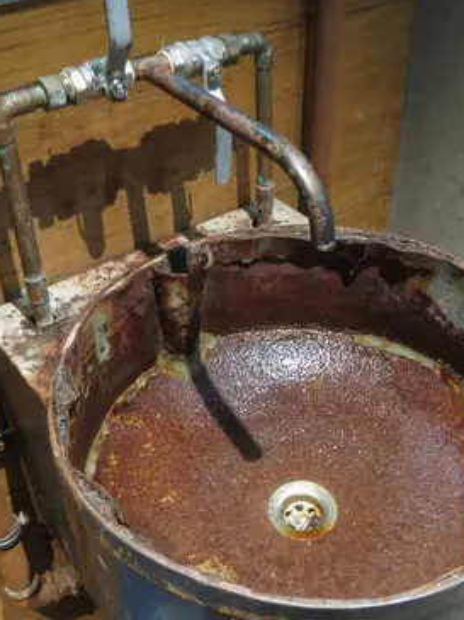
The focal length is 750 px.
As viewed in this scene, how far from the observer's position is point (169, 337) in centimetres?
87

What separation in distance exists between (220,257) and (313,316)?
0.50 ft

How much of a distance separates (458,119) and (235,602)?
0.79 metres

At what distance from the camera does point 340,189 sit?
113 centimetres

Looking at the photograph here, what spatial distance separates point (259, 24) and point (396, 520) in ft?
1.96

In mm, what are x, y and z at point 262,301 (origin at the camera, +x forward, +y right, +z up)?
(909, 38, 10)

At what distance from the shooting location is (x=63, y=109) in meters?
0.79

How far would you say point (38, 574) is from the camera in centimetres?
103

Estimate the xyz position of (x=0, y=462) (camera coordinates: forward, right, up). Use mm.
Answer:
(992, -302, -200)

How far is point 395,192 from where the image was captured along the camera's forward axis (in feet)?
4.01

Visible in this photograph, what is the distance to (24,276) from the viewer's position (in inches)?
31.6

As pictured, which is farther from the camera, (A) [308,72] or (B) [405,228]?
(B) [405,228]

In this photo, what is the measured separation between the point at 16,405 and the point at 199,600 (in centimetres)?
40

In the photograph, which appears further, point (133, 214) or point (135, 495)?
point (133, 214)

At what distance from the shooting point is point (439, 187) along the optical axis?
1138 mm

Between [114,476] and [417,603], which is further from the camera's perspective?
[114,476]

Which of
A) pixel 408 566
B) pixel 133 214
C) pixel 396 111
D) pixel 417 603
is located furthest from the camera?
pixel 396 111

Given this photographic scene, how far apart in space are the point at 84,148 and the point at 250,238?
0.21 metres

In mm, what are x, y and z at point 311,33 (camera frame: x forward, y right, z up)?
(954, 102, 354)

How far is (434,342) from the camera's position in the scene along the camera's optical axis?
863 mm

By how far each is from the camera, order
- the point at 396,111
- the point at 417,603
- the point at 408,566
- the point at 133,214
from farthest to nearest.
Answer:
the point at 396,111 → the point at 133,214 → the point at 408,566 → the point at 417,603

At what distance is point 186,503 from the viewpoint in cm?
78

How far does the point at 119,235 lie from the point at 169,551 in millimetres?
390
